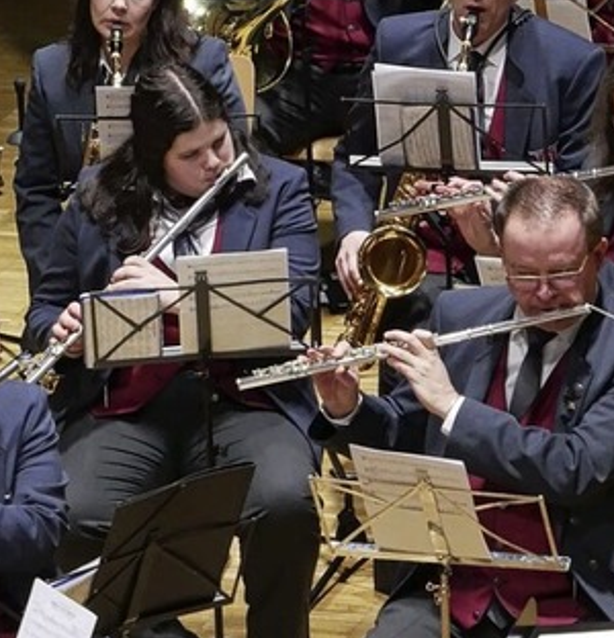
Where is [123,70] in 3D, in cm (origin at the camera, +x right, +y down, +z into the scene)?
(-44, -60, 1246)

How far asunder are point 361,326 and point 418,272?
255 mm

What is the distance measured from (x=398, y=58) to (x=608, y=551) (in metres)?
3.34

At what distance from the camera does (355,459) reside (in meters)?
8.58

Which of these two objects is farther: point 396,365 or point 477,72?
point 477,72

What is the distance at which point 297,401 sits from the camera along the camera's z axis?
11.1m

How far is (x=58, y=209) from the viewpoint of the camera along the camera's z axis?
12.4 meters

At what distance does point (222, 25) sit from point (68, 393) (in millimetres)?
3767

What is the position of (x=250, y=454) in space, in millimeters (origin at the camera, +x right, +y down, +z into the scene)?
(-119, 287, 10808)

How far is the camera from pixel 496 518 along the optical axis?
9504mm

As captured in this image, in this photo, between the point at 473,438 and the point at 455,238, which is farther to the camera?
the point at 455,238

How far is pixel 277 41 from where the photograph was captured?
14.8m

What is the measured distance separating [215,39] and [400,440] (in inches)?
124

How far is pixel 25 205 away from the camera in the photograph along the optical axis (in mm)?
12415

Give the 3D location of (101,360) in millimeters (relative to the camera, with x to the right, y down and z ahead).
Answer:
(-403, 82, 10070)

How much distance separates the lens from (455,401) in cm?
940

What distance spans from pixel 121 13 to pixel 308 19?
2.35 m

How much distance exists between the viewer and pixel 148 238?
11.0 meters

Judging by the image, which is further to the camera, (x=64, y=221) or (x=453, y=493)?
(x=64, y=221)

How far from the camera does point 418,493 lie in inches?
333

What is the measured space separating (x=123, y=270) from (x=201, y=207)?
374 millimetres
